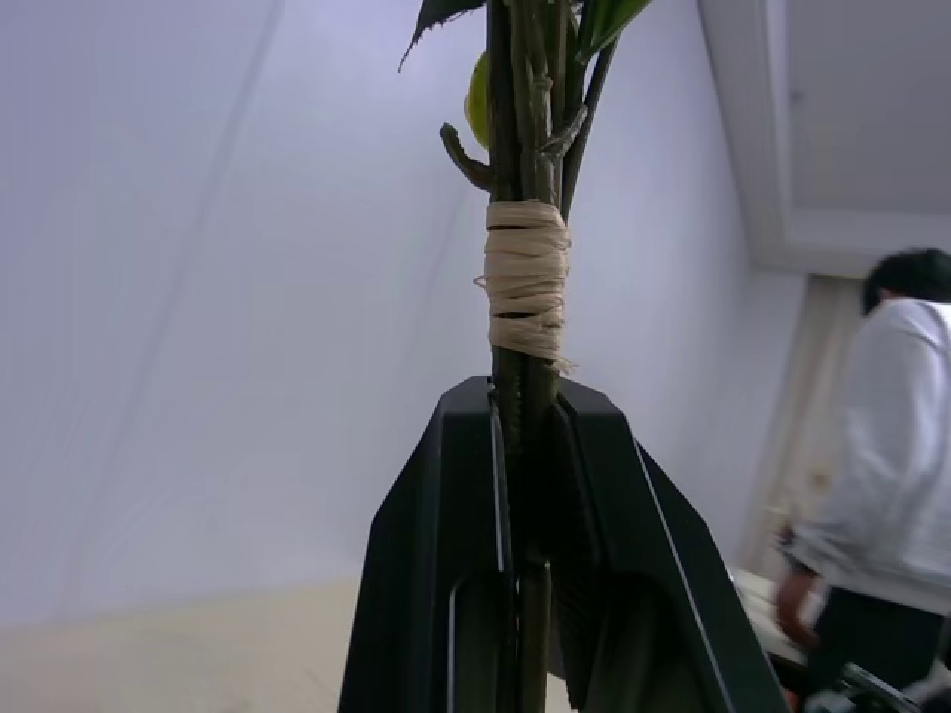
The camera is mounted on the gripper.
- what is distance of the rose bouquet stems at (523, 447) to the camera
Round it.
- 9 centimeters
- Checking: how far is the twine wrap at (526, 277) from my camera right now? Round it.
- 9 centimeters
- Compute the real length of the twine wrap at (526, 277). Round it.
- 2 centimeters
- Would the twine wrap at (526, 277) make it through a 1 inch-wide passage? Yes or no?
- yes
